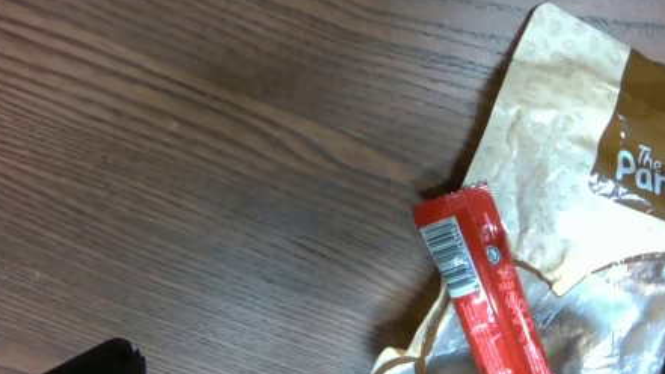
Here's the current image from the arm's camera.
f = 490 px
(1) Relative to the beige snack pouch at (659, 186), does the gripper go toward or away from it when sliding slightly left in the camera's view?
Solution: away from
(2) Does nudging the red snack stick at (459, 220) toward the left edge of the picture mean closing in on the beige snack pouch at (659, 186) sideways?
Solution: no
